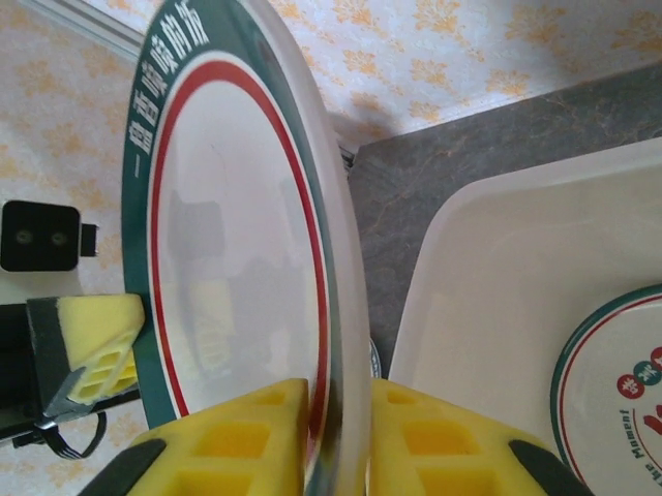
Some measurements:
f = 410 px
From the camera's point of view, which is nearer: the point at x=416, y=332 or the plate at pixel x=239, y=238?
plate at pixel x=239, y=238

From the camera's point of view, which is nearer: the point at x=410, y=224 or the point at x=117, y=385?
point at x=117, y=385

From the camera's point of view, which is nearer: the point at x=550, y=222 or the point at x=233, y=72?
point at x=233, y=72

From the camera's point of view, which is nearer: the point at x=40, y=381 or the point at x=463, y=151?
point at x=40, y=381

